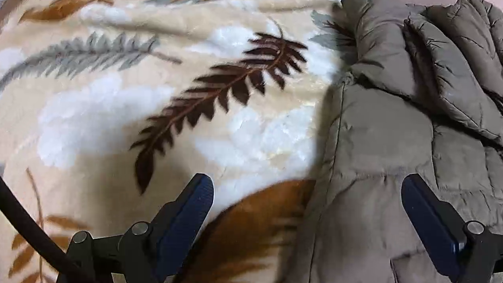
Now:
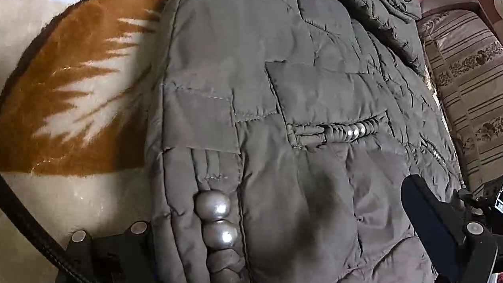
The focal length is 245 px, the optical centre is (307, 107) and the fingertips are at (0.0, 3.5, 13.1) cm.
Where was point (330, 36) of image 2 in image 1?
[463, 195]
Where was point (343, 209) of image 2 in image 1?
out of view
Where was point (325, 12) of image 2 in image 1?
[460, 167]
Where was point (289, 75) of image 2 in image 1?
[413, 268]
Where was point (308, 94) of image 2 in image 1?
[427, 281]
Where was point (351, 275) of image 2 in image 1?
out of view
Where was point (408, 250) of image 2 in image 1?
out of view
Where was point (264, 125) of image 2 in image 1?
out of view
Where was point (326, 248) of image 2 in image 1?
out of view
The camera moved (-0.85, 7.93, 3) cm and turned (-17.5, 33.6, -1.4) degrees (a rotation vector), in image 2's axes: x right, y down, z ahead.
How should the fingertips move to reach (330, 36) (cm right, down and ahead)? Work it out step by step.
Match in image 1: (463, 195)
Lens distortion: too large to triangulate
Depth ~ 21.3 cm
Right of the camera ~ 2.0 cm
Down from the camera ~ -6.4 cm
Offset = (right, down, depth) - fingertips = (2.0, -6.4, 21.3) - (0.0, 3.5, 13.1) = (2.0, -9.9, 8.2) cm
Between the fingers? no
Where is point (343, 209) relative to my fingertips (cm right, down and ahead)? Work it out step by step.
Match in image 1: out of view, so can't triangulate
Depth ~ 12.5 cm
Right of the camera ~ 2.0 cm
Down from the camera ~ 5.6 cm
Offset = (right, down, depth) - fingertips = (2.0, 5.6, 12.5) - (0.0, 3.5, 13.1) = (2.0, 2.1, -0.6) cm
Between the fingers? no
